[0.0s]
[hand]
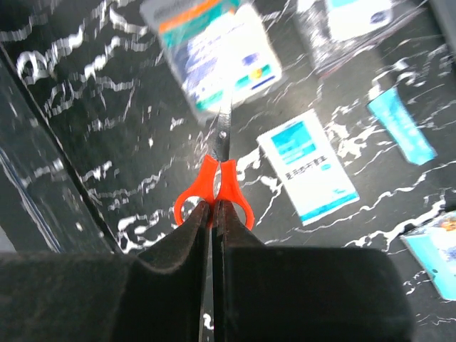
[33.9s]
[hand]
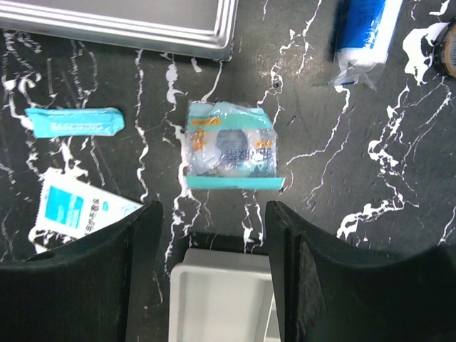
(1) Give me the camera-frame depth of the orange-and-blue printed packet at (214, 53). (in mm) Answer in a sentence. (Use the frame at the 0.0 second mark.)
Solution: Along the camera's viewing axis, the orange-and-blue printed packet at (214, 53) is 267 millimeters out.
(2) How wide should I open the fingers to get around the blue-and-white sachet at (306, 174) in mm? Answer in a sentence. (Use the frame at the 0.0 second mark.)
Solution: The blue-and-white sachet at (306, 174) is roughly 58 millimeters across.
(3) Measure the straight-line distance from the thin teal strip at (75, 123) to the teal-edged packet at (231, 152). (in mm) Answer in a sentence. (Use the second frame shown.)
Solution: The estimated distance from the teal-edged packet at (231, 152) to the thin teal strip at (75, 123) is 127 millimeters.
